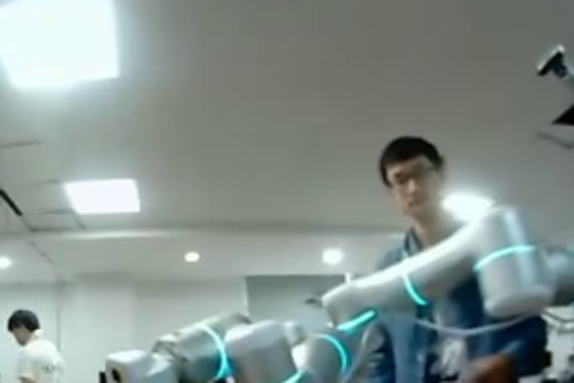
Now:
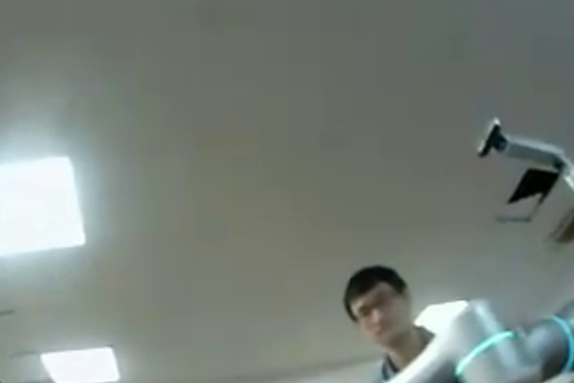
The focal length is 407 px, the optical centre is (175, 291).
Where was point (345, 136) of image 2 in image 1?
[400, 10]
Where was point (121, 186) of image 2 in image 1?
[161, 23]
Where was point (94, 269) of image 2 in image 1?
[126, 104]
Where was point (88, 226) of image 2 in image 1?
[123, 61]
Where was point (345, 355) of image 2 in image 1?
[369, 220]
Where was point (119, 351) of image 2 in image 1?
[143, 184]
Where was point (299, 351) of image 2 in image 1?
[321, 207]
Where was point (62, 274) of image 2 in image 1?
[91, 106]
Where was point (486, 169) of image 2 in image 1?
[539, 86]
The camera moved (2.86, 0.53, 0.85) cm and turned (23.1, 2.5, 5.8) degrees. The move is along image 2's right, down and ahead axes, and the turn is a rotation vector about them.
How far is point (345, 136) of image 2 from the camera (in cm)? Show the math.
Match in image 1: (400, 10)
Lens distortion: too large to triangulate
Depth by eye: about 185.0 cm
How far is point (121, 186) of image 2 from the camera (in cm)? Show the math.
Match in image 1: (161, 23)
Lens distortion: too large to triangulate
Depth by eye: about 194.9 cm
